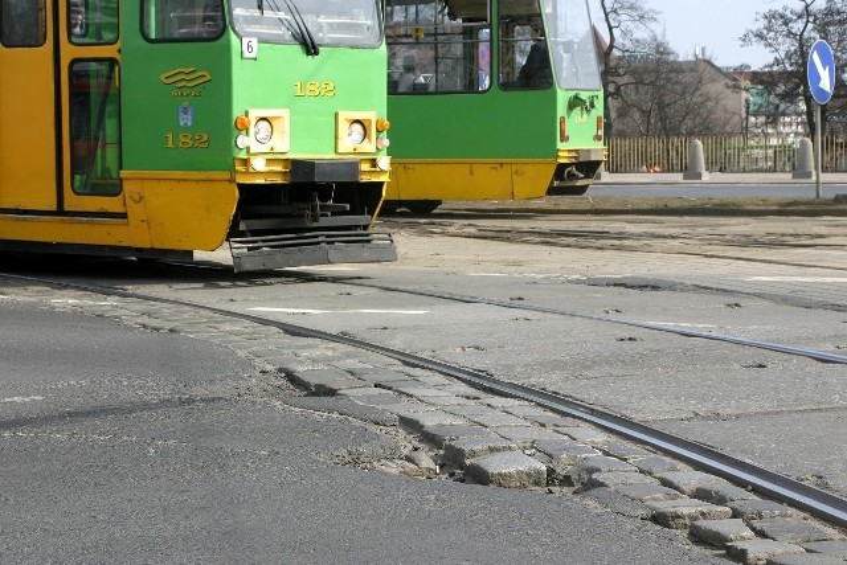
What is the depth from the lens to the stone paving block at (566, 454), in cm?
848.6
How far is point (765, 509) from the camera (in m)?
7.137
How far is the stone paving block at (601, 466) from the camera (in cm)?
807.3
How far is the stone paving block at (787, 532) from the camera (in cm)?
681.0
